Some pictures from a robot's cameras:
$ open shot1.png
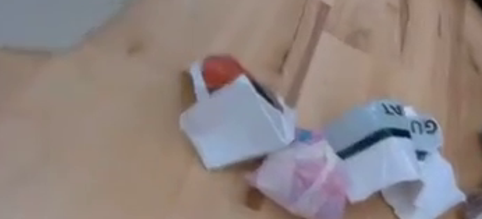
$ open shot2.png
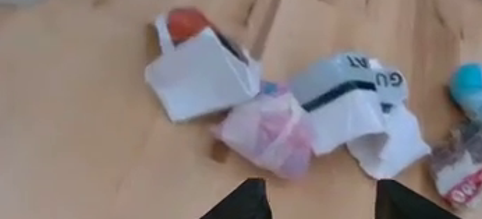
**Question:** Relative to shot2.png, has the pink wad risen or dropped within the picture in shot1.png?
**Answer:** Dropped.

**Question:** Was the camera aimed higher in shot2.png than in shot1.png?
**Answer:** No.

